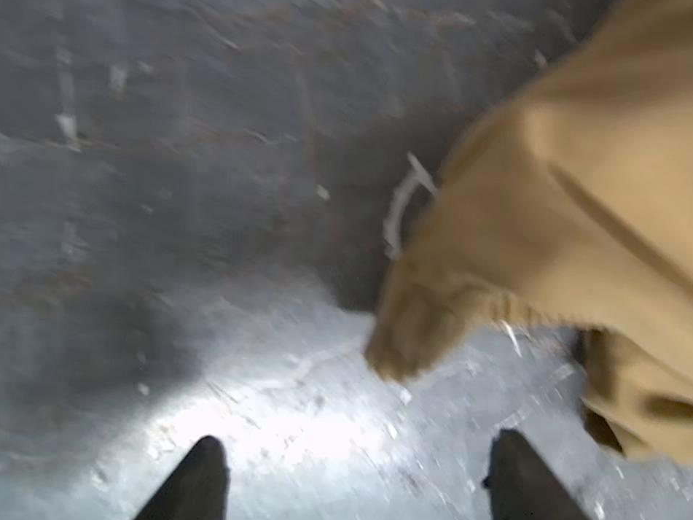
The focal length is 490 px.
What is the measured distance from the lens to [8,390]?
102mm

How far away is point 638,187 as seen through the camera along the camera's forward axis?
0.291ft

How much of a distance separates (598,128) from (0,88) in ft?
0.36

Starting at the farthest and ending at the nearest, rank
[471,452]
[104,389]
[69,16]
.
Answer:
1. [471,452]
2. [104,389]
3. [69,16]

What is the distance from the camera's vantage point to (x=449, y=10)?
114 millimetres

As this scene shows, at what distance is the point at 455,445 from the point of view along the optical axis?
0.15 meters

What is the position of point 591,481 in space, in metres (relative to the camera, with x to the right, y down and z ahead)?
(0.087, 0.072, 0.182)

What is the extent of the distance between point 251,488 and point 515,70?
121 mm

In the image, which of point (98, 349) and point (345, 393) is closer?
point (98, 349)

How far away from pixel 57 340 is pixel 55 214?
0.079 feet

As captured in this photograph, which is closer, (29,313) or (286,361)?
(29,313)

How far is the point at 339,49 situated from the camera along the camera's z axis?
10.7 cm

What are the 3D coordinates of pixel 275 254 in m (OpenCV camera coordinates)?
(-0.016, -0.002, 0.114)

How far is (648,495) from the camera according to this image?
19.8cm

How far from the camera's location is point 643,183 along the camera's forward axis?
0.09 meters

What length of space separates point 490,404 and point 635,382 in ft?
0.13

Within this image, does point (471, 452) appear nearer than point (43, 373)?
No

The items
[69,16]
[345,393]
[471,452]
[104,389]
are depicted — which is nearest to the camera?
[69,16]

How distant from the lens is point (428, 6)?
4.40 inches

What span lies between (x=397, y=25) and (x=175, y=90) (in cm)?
5.3

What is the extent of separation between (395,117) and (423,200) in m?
0.02

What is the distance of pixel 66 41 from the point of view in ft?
0.29

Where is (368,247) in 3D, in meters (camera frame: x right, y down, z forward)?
(0.006, -0.004, 0.123)
